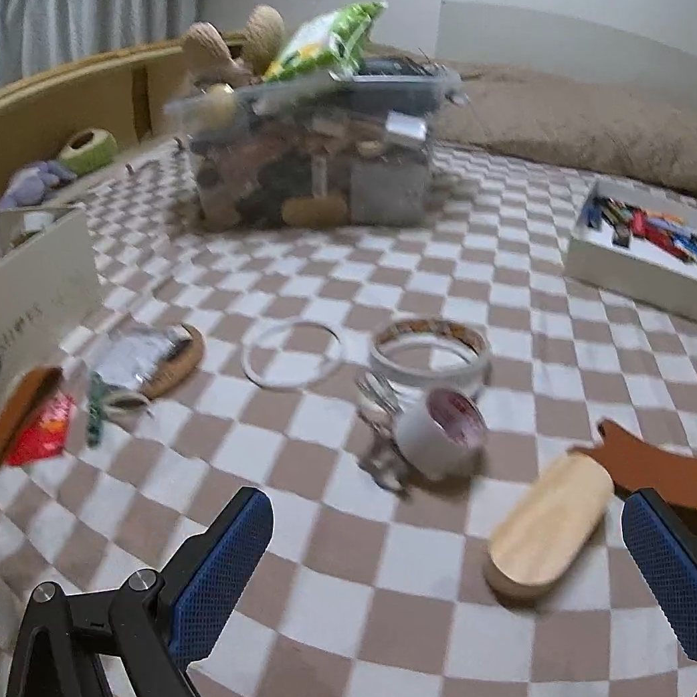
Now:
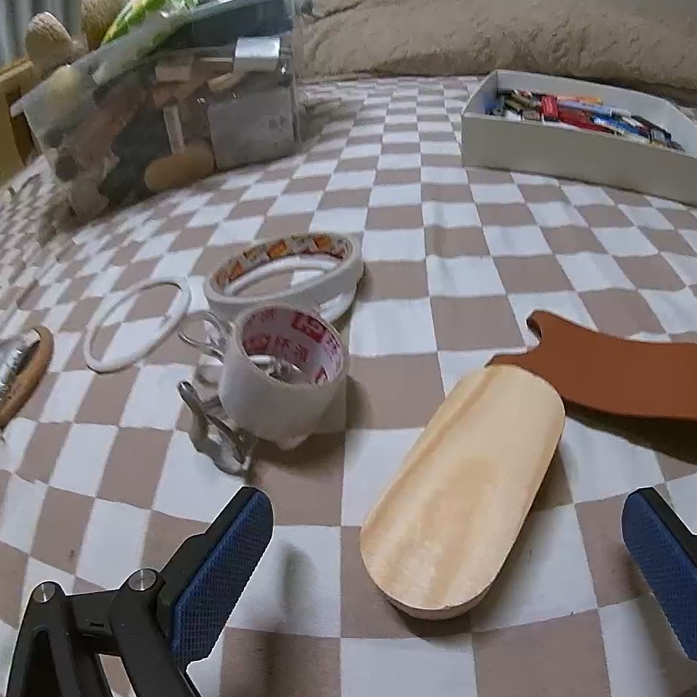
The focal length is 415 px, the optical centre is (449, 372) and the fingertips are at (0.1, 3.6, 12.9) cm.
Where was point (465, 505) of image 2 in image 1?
[551, 530]
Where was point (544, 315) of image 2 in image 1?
[608, 423]
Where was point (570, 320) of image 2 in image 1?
[625, 429]
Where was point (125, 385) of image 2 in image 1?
[289, 404]
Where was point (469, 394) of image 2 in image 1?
[558, 469]
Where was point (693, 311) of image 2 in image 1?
out of view
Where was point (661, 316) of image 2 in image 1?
[689, 434]
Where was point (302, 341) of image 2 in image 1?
[452, 411]
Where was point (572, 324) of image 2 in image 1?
[626, 432]
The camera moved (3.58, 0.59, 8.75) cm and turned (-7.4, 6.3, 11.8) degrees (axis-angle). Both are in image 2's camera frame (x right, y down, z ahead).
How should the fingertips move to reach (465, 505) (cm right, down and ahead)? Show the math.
In image 1: (551, 530)
Lens distortion: too large to triangulate
Estimated depth ≈ 11.0 cm
Right of the camera ≈ 0.4 cm
Down from the camera ≈ 3.7 cm
Offset = (right, down, depth) - fingertips = (0.4, 3.7, 11.0) - (0.1, 3.6, 12.9) = (0.3, 0.1, -1.9) cm
Between the fingers? yes
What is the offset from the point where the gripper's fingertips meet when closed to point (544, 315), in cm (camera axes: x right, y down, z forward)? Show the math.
In image 1: (608, 423)
Lens distortion: too large to triangulate
Estimated depth ≈ 18.7 cm
Right of the camera = (x - centre x) * depth / focal length = (544 - 449) * 18.7 / 415 = 4.3 cm
Down from the camera = (y - centre y) * depth / focal length = (315 - 372) * 18.7 / 415 = -2.6 cm
Offset = (right, down, depth) - fingertips = (4.3, -2.6, 18.7) - (0.1, 3.6, 12.9) = (4.2, -6.2, 5.8) cm
Between the fingers? no
